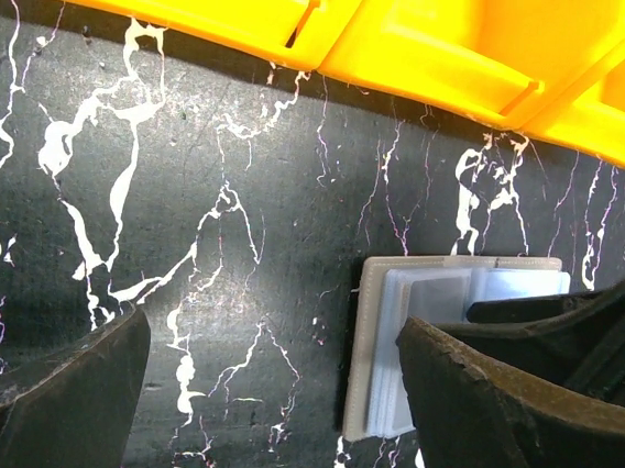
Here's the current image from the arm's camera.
Can you confirm the orange three-compartment bin at (480, 66) lies to the right of the end effector? yes
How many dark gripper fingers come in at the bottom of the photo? Two fingers
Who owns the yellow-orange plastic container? I can't tell from the photo who owns it.
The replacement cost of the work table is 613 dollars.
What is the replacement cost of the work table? The replacement cost of the work table is 613 dollars.
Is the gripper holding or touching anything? The gripper looks open, with its right finger overlapping a pale rectangular item, but I can't tell for sure whether they're touching.
